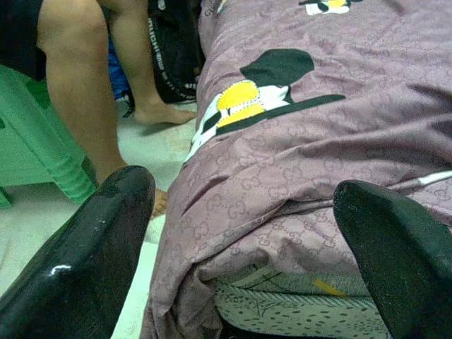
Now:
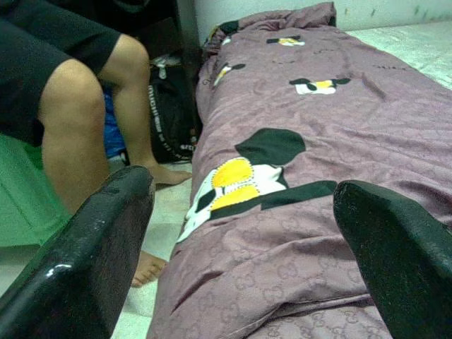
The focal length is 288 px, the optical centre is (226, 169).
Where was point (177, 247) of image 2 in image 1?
[184, 164]
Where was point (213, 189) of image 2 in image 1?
[218, 111]
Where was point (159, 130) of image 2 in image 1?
[162, 68]
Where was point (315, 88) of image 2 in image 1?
[327, 8]
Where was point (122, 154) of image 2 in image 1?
[126, 95]
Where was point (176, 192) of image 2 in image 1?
[181, 132]
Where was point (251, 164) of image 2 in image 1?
[257, 85]
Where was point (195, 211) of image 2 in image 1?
[201, 133]
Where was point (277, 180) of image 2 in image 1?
[284, 99]
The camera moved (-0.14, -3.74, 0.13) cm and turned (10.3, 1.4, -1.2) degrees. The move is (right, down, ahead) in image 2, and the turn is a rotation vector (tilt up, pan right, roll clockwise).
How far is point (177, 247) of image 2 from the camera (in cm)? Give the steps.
In image 1: (184, 164)
Lens distortion: small
Corrected for the turn = (184, 164) rotated by (-10.3, -1.4, 1.2) degrees = (176, 215)
Parallax in y = 215 − 247 = -32 px
Pixels from centre = 215 − 169 = 46 px
Depth = (focal length × move down − pixels from centre × move ahead) ÷ parallax = (288 × (-3.74) − 46 × 0.13) ÷ (-32) = (-1077.12 − 5.98) ÷ (-32) = -1083.1 ÷ (-32) = 33.8 cm
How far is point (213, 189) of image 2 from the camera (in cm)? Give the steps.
In image 1: (218, 111)
Lens distortion: small
Corrected for the turn = (218, 111) rotated by (-10.3, -1.4, 1.2) degrees = (212, 163)
Parallax in y = 163 − 189 = -26 px
Pixels from centre = 163 − 169 = -6 px
Depth = (focal length × move down − pixels from centre × move ahead) ÷ parallax = (288 × (-3.74) − (-6) × 0.13) ÷ (-26) = (-1077.12 − (-0.78)) ÷ (-26) = -1076.34 ÷ (-26) = 41.4 cm
